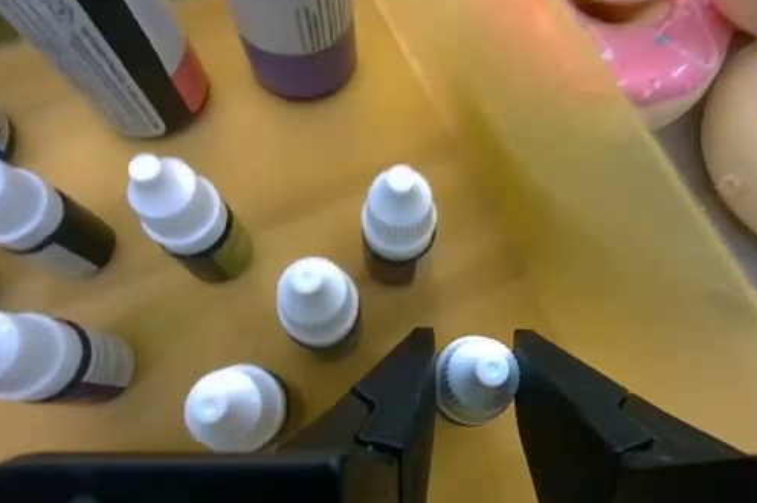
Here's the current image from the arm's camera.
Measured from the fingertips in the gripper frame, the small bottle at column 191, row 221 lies 6.4 cm left, 2.9 cm up and 0.7 cm forward.
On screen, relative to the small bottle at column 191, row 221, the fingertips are lower.
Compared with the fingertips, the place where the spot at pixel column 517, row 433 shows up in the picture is lower.
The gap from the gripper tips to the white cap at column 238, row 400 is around 5.1 cm.
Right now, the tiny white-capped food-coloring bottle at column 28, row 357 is 9.0 cm from the gripper tips.
